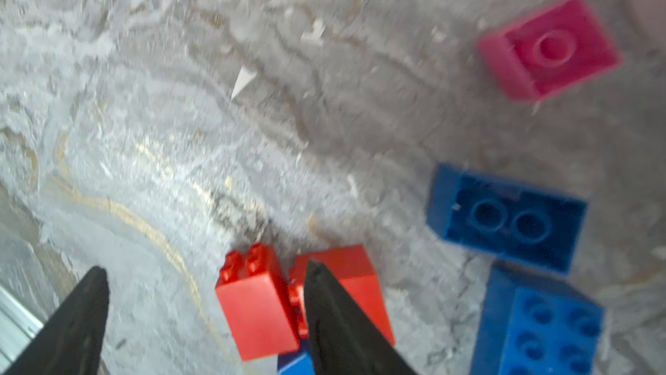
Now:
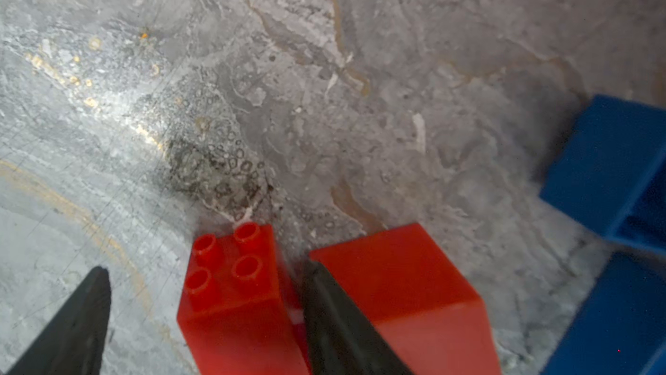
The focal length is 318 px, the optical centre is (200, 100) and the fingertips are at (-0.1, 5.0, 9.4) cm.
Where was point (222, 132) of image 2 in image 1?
[240, 187]
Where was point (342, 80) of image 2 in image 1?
[304, 156]
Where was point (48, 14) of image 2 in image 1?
[148, 124]
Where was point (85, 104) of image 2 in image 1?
[165, 171]
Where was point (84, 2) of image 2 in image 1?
[167, 117]
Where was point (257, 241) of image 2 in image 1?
[261, 251]
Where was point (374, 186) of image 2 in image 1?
[331, 219]
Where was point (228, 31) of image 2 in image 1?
[241, 131]
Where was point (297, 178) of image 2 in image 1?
[285, 214]
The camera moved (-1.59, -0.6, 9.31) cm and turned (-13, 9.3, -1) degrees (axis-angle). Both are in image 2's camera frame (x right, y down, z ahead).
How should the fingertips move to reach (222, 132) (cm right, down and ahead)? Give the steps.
In image 1: (240, 187)
Lens distortion: small
Without the rotation = (240, 187) rotated by (13, -9.3, 1) degrees = (187, 113)
Parallax in x = 187 − 222 = -35 px
Pixels from centre = 187 − 200 = -13 px
Depth = (focal length × move right − pixels from centre × move ahead) / parallax = (318 × (-1.59) − (-13) × 9.31) / (-35) = (-505.62 − (-121.03)) / (-35) = -384.59 / (-35) = 11.0 cm
Right of the camera = (x − centre x) × depth / focal length = (222 − 200) × 11.0 / 318 = 0.8 cm
Down from the camera = (y − centre y) × depth / focal length = (132 − 100) × 11.0 / 318 = 1.1 cm
From the fingertips = (right, down, depth) − fingertips = (0.8, 1.1, 11.0) − (-0.1, 5.0, 9.4) = (0.9, -3.9, 1.6) cm
Between the fingers? no
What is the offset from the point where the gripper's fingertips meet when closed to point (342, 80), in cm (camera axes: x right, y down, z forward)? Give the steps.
In image 1: (304, 156)
Lens distortion: small
Without the rotation = (304, 156) rotated by (13, -9.3, 1) degrees = (248, 84)
Parallax in x = 248 − 342 = -94 px
Pixels from centre = 248 − 200 = 48 px
Depth = (focal length × move right − pixels from centre × move ahead) / parallax = (318 × (-1.59) − 48 × 9.31) / (-94) = (-505.62 − 446.88) / (-94) = -952.5 / (-94) = 10.1 cm
Right of the camera = (x − centre x) × depth / focal length = (342 − 200) × 10.1 / 318 = 4.5 cm
Down from the camera = (y − centre y) × depth / focal length = (80 − 100) × 10.1 / 318 = -0.6 cm
From the fingertips = (right, down, depth) − fingertips = (4.5, -0.6, 10.1) − (-0.1, 5.0, 9.4) = (4.6, -5.6, 0.7) cm
Between the fingers? no
